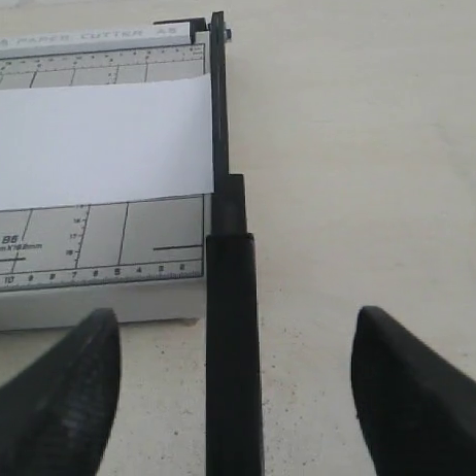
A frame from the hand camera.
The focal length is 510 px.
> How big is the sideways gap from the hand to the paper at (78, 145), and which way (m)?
Left: 0.087 m
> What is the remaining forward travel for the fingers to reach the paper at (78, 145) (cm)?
18.1 cm
